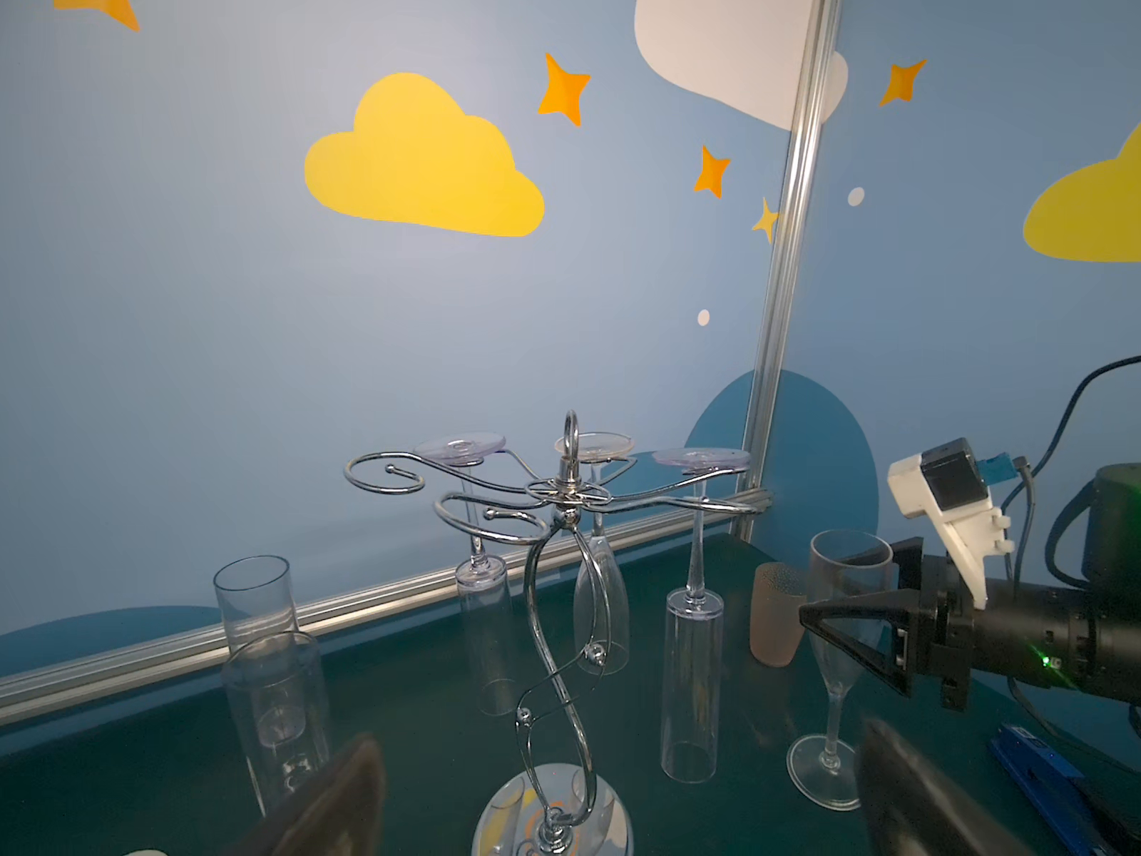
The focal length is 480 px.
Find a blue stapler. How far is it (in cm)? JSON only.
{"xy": [1088, 824], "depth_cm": 44.1}
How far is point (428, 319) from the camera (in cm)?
56.5
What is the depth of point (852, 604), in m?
0.323
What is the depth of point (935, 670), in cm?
28.0
